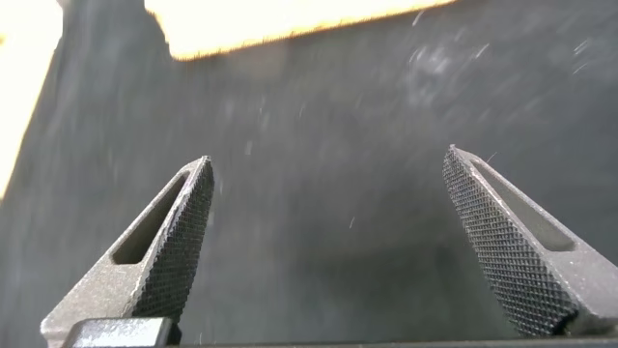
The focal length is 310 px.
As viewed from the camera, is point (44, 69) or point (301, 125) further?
point (44, 69)

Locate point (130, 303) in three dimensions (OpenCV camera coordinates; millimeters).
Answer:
(-36, 28, 65)

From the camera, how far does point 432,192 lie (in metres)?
0.27

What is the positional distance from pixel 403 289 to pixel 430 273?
2.5 cm

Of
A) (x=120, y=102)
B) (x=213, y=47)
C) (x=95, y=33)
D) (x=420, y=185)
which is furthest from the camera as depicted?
(x=95, y=33)

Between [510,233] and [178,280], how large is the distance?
92mm

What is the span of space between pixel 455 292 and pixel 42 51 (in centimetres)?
58.2

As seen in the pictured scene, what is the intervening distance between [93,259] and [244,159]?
0.509 ft

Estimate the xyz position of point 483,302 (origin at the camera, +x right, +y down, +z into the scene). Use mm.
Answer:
(127, 91, 218)

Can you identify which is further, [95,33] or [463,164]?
[95,33]

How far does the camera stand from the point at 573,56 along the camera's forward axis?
1.093ft

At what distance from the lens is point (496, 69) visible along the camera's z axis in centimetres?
33.6

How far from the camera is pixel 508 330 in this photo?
0.681 feet

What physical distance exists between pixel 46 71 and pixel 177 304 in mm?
480

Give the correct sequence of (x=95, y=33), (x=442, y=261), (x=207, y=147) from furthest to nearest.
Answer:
1. (x=95, y=33)
2. (x=207, y=147)
3. (x=442, y=261)

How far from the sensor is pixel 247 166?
0.30 meters

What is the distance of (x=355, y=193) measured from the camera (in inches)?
10.76

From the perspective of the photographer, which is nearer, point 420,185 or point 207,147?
point 420,185

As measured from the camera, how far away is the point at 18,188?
1.024 feet

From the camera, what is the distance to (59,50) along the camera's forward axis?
0.44 meters

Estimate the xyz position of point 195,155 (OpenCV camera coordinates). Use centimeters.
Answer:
(-10.8, -1.8, 31.3)

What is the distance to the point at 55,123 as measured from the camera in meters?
0.36

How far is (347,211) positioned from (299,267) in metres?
0.06
